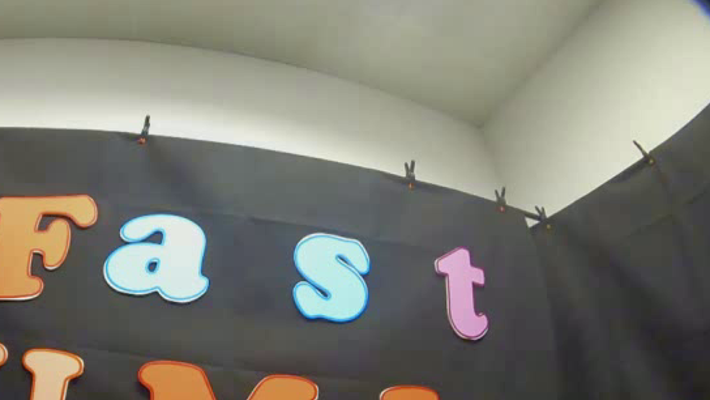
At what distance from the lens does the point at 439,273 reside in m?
1.08

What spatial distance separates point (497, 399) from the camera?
88.1 centimetres

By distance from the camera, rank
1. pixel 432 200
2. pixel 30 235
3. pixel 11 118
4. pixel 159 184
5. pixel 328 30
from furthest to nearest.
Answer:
pixel 328 30, pixel 11 118, pixel 432 200, pixel 159 184, pixel 30 235

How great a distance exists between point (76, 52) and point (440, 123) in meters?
2.62

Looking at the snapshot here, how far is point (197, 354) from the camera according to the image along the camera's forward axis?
2.344 ft

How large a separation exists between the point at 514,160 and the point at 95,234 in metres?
2.88

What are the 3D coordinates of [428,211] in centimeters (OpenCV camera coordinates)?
(22.9, 2.9, 128.9)

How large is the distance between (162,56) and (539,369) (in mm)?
2743

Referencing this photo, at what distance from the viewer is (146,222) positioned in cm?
89.9

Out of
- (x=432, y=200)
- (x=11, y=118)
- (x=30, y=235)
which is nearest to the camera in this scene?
(x=30, y=235)

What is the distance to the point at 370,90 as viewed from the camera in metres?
3.06

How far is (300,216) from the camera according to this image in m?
1.09

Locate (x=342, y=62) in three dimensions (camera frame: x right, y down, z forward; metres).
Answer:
(-0.004, -1.136, 2.938)

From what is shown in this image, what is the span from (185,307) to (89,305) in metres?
0.21

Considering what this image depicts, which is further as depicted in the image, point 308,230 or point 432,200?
point 432,200

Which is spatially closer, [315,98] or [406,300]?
[406,300]

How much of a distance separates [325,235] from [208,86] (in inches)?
73.76

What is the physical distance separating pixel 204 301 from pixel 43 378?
0.39 metres

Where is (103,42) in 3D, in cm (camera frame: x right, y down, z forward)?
(-150.5, -133.5, 231.7)

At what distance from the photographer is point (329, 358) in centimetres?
81.9

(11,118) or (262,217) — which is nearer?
(262,217)

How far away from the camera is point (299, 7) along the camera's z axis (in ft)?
8.08

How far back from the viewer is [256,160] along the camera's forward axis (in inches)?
47.87
